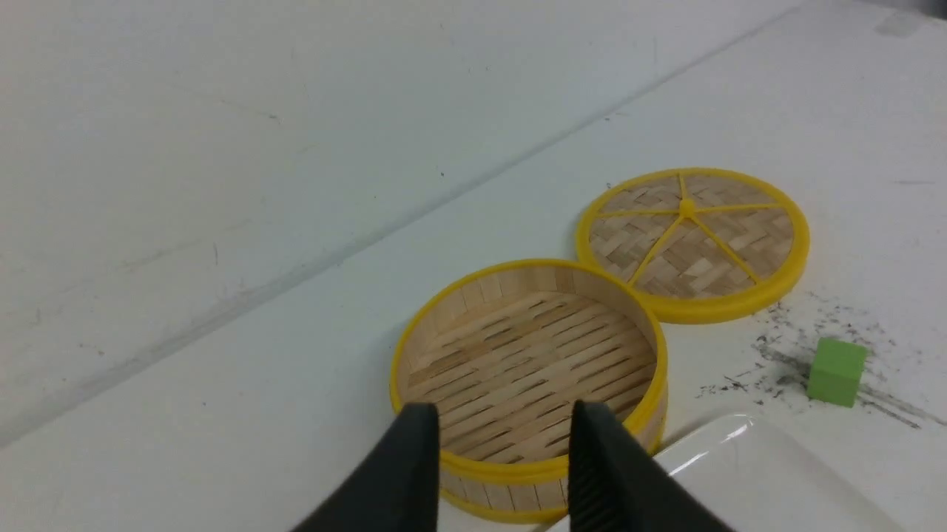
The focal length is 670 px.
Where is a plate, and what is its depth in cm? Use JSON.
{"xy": [744, 468], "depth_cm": 49.5}
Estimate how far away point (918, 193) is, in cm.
67.8
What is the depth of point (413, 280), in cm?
73.1
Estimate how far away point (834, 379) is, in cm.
51.2
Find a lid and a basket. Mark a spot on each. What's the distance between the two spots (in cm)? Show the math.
Lid: at (695, 231), depth ≈ 64.9 cm
Basket: at (534, 337), depth ≈ 60.2 cm
Difference in the image plane ≈ 18.8 cm
Depth difference = 64.9 − 60.2 = 4.7 cm
Total distance = √(difference in the image plane² + depth difference²) = √(18.8² + 4.7²) = 19.4 cm
